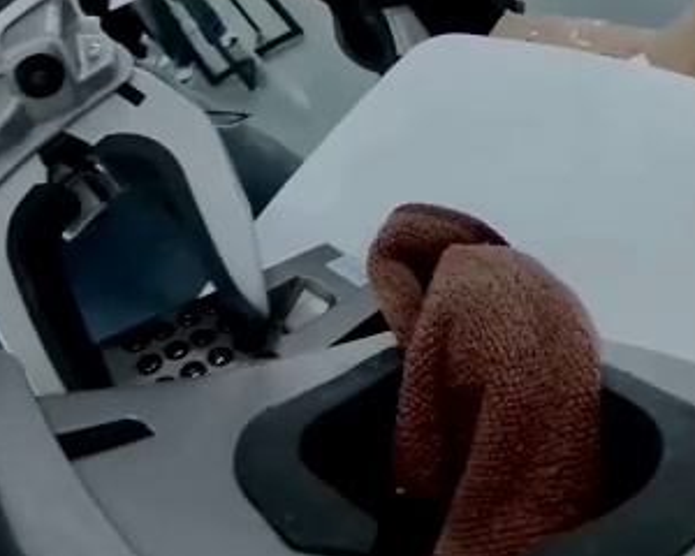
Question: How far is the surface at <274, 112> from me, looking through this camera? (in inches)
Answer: About 64.5in from the camera.

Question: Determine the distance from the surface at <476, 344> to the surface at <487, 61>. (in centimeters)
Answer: 24.7cm or so.

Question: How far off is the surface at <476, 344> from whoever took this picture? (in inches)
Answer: Its depth is about 3.1in.

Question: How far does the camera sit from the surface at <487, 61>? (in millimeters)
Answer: That's 224mm.

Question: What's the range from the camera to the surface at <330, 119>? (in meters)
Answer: I'd estimate 1.429m.

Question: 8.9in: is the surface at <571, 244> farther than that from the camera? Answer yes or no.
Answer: No.

